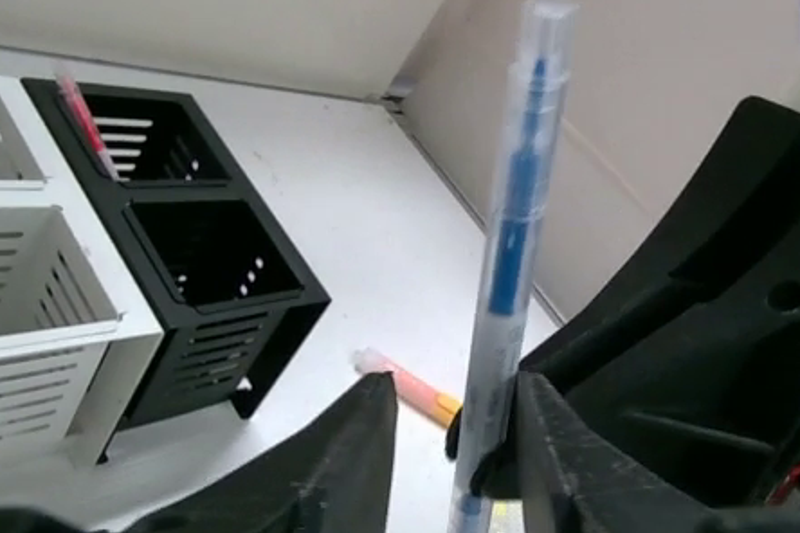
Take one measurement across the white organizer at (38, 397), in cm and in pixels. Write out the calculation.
True span ~ 19.2 cm
Edges: (31, 105), (31, 458)
Apparent span = 458 - 105 = 353 px
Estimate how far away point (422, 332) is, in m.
0.67
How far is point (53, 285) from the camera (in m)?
0.36
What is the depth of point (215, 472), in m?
0.45
